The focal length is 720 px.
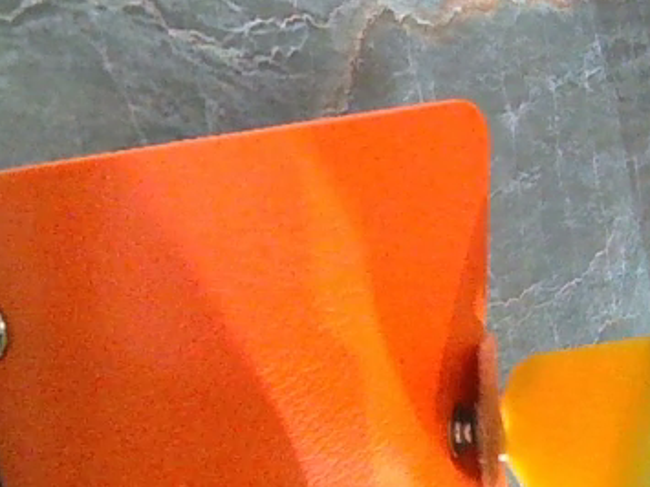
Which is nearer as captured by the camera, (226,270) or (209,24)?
(226,270)

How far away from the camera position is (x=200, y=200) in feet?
0.249

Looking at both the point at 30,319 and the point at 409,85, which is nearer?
the point at 30,319

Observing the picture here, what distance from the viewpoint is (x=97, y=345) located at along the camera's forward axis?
7.0 centimetres

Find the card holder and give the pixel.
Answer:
(233,357)

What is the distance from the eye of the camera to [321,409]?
8.7cm

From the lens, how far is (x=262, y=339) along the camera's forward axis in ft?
0.266

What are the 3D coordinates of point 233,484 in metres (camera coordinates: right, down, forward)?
(-0.010, 0.027, 0.079)

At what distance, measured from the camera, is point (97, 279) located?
7.0 centimetres

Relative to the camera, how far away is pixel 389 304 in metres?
0.094

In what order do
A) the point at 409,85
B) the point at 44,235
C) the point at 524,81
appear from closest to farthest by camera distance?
the point at 44,235 < the point at 409,85 < the point at 524,81

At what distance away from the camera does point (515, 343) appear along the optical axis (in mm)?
153

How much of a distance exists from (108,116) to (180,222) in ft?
0.071

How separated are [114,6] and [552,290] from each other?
0.379 ft

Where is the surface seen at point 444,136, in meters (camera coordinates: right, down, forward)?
(0.017, -0.015, 0.101)

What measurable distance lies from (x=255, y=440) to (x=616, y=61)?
158 millimetres

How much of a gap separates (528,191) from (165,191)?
4.11 inches

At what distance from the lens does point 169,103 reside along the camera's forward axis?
9.4cm
